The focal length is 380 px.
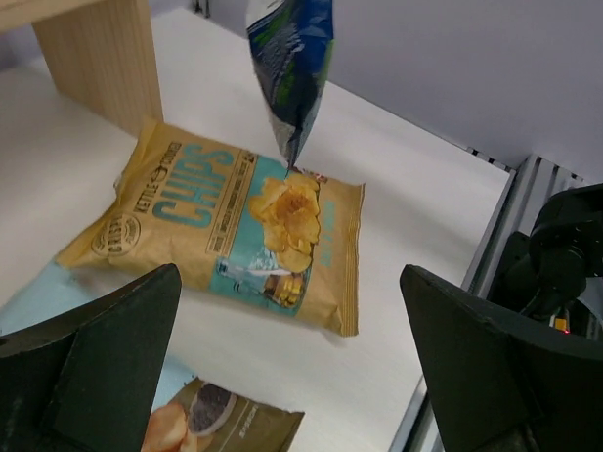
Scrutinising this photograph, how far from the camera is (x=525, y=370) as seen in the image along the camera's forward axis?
73 millimetres

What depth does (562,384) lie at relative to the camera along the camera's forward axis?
6.3 cm

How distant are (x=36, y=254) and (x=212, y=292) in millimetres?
193

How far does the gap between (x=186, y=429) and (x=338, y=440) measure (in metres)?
0.141

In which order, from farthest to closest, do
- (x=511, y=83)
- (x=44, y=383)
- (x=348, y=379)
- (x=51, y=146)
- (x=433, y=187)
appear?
(x=511, y=83) > (x=433, y=187) > (x=51, y=146) > (x=348, y=379) > (x=44, y=383)

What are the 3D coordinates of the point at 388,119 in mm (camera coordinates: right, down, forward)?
(147, -180, 647)

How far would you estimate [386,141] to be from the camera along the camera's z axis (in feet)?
1.991

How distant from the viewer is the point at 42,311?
279 mm

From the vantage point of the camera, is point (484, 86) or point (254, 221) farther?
point (484, 86)

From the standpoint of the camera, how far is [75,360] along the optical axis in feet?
0.256

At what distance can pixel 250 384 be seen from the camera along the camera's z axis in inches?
13.58

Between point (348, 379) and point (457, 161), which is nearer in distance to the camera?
point (348, 379)

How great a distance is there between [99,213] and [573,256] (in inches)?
19.19

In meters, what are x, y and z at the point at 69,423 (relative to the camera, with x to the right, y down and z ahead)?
(-0.047, 0.040, 0.076)

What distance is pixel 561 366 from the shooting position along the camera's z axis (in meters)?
0.063

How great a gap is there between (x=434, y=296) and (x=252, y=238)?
0.258 metres

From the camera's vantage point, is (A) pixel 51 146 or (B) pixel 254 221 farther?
(A) pixel 51 146

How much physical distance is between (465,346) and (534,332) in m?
0.018

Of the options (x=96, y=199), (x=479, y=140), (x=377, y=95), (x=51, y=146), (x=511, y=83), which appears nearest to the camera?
(x=96, y=199)

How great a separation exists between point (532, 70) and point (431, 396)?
62.4 cm

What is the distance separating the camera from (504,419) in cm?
8.0

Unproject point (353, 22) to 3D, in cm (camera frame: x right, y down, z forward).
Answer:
(9.2, -36.3, 68.0)

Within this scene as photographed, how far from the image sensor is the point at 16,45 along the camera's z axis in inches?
22.20
